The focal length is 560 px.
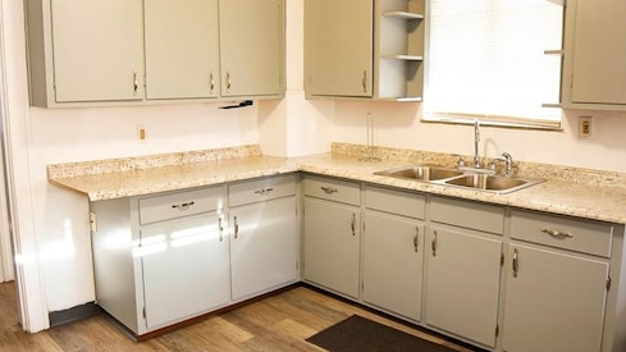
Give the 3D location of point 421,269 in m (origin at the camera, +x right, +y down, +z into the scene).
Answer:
(0.63, 0.54, 3.25)

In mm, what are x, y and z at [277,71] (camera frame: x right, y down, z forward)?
(-260, -762, 4009)

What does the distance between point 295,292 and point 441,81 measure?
70.6 inches

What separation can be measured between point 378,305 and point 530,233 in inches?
45.5

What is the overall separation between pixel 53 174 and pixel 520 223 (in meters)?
2.64

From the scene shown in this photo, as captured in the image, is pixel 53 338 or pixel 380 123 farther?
pixel 380 123

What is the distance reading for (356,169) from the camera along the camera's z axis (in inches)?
143

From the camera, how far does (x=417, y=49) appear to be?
3.83 metres

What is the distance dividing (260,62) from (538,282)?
7.50 feet

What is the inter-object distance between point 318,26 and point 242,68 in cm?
66

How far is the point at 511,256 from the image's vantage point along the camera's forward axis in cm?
284

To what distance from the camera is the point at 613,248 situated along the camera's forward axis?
2504 millimetres

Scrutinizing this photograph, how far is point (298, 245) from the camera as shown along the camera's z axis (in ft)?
13.0

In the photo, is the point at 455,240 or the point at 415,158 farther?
the point at 415,158

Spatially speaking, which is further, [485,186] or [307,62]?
[307,62]

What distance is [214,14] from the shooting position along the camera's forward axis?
3587mm

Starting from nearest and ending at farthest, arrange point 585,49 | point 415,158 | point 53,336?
1. point 585,49
2. point 53,336
3. point 415,158

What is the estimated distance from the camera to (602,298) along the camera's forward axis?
8.44 feet

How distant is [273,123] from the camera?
13.7 ft

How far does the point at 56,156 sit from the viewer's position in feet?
10.8

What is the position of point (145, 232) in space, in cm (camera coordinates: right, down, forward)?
(-94, 31, 309)

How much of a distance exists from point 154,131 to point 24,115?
82cm

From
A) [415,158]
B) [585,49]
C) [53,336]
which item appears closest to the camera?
[585,49]
